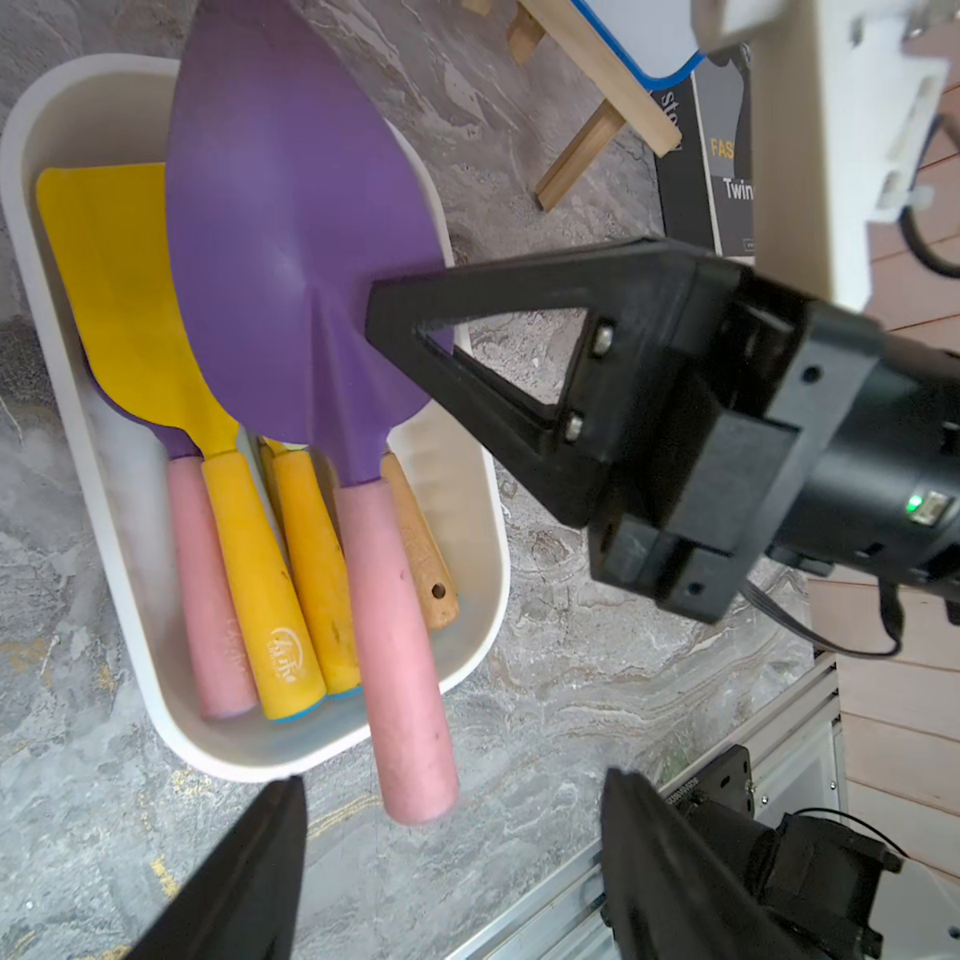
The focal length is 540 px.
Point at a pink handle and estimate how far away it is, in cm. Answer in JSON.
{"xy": [406, 714], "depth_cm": 15.3}
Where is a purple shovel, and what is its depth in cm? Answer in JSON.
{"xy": [300, 214], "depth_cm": 12.8}
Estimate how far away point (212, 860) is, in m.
0.074
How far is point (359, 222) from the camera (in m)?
0.132
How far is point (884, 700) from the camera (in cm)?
59.5
